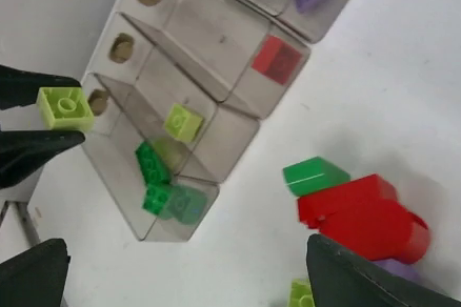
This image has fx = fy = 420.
Query: Pulling the red block at [378, 229] toward the side edge of the photo it's closest to: left or right?
Result: right
Query: Would the red block at [378, 229] be right of centre in a horizontally flipped copy of this image?
Result: no
Query: Suppose the picture is rotated 360 degrees. Which side of the gripper would the green brick at [315, 175] then be on, right or left?
Result: right
